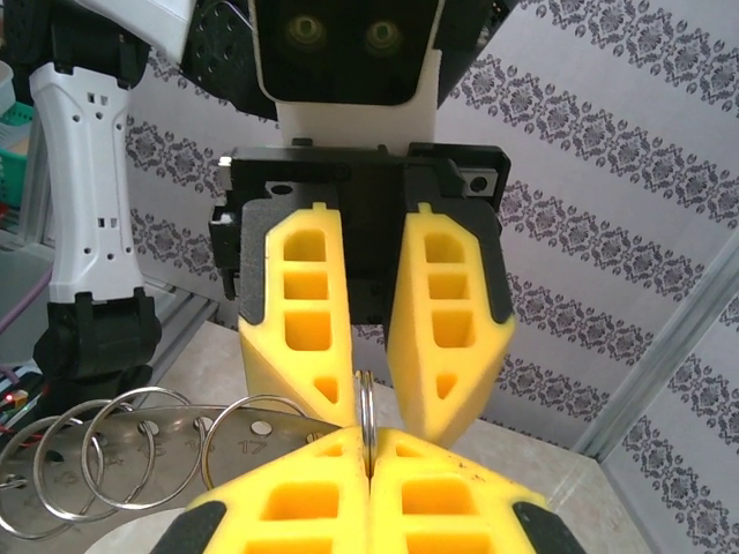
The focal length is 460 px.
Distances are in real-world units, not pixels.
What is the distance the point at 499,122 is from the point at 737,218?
0.40 m

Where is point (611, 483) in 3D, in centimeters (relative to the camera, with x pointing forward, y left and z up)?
(76.7, -41.2, -34.4)

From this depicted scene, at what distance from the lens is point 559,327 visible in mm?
768

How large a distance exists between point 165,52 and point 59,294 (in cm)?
22.6

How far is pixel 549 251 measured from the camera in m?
0.72

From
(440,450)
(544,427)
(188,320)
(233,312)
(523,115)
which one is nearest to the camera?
(440,450)

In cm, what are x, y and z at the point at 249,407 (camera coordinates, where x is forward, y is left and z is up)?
(10.7, 2.8, -3.0)

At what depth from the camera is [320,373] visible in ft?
0.33

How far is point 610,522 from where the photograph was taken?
65.1cm

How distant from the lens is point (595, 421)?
0.83 meters

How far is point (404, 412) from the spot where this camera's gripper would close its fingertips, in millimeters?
31

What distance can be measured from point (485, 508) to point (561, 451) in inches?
32.18

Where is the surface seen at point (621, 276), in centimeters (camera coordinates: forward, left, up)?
(73.1, -40.8, 0.9)

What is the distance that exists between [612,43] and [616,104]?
0.261 feet

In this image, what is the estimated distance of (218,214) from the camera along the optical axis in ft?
0.51

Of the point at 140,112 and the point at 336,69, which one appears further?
the point at 140,112

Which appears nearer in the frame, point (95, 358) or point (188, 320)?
point (95, 358)

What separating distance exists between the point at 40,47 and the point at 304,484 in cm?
42.8

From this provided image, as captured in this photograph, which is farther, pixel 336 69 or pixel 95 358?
pixel 95 358

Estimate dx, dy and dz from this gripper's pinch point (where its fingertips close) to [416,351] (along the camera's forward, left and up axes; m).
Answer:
(0.018, -0.011, 0.018)

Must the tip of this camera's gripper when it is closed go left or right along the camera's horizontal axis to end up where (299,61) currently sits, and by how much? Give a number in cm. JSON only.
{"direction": "left", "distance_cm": 2.0}

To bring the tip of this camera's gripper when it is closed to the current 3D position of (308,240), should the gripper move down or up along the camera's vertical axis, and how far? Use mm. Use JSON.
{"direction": "up", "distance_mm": 47}

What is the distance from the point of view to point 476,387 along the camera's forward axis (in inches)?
4.18

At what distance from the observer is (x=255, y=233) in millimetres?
122

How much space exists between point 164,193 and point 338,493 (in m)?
0.71

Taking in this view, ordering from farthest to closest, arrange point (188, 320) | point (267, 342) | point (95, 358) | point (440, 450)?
point (188, 320)
point (95, 358)
point (267, 342)
point (440, 450)

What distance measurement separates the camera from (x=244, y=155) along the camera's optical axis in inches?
5.48
